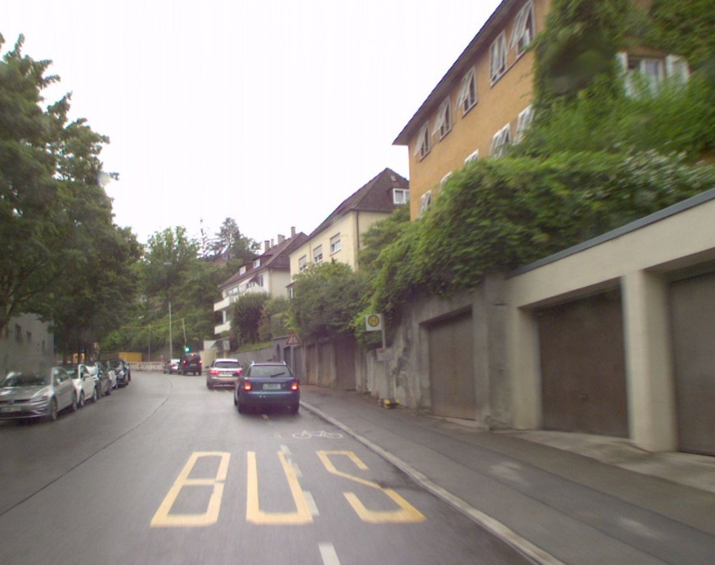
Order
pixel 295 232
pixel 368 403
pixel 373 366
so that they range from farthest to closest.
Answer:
1. pixel 295 232
2. pixel 373 366
3. pixel 368 403

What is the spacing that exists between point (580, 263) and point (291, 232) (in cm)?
6205

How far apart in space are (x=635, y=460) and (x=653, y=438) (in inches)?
21.7

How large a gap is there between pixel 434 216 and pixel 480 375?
3499mm

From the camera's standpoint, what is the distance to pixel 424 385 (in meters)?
16.0

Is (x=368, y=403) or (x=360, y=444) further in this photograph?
(x=368, y=403)

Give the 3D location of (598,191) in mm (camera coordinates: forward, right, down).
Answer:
(12298, 4269, -1560)

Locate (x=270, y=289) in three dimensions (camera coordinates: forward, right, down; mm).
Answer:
(64702, -9457, 773)

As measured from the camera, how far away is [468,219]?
12.0 meters

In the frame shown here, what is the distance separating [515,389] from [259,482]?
20.1 feet

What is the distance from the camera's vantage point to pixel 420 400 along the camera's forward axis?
52.1 feet

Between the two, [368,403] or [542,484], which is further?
[368,403]

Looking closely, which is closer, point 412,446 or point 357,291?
point 412,446

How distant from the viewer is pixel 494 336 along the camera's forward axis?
12.1 meters

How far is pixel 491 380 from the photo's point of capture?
1199 cm

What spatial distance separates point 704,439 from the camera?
309 inches

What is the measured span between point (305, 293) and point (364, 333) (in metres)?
9.10

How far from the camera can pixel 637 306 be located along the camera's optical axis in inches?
343

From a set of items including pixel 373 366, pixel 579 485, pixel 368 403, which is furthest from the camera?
pixel 373 366

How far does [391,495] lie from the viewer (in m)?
6.71

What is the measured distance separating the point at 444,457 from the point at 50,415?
11.2 meters

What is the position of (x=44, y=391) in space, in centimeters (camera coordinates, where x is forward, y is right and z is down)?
(1525, -829, 280)

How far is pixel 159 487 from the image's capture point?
6.79m
